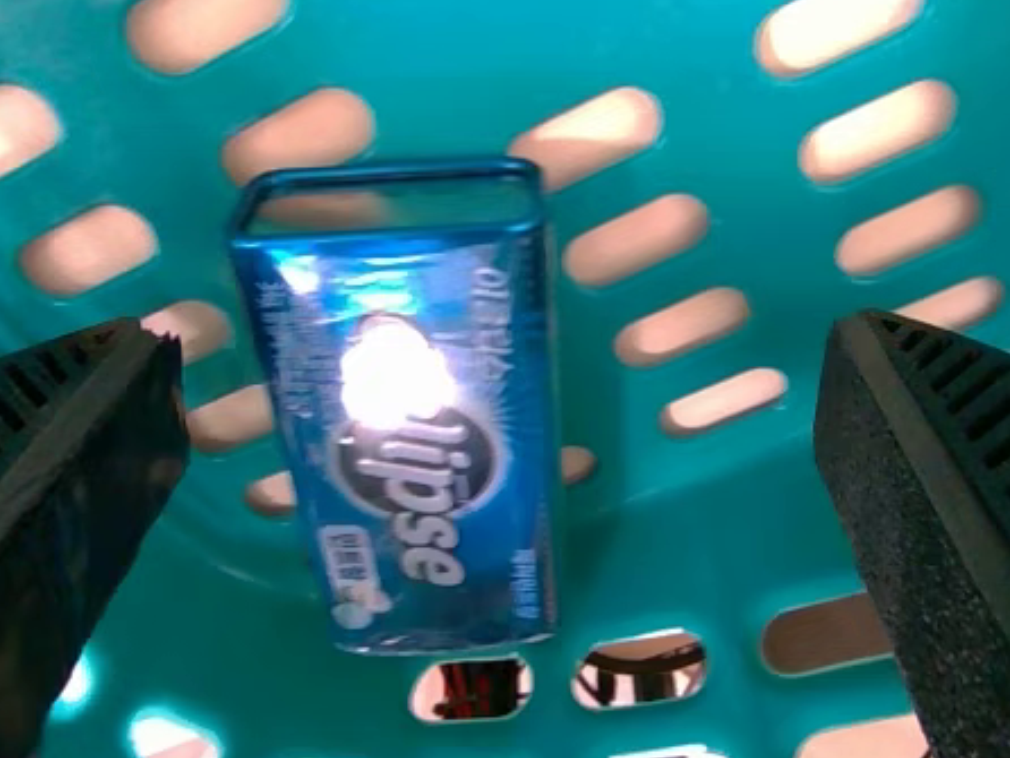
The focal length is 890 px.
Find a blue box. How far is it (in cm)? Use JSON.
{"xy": [392, 281], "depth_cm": 11.1}
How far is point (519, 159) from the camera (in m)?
0.124
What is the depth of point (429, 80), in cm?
11.9
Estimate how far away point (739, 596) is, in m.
0.141
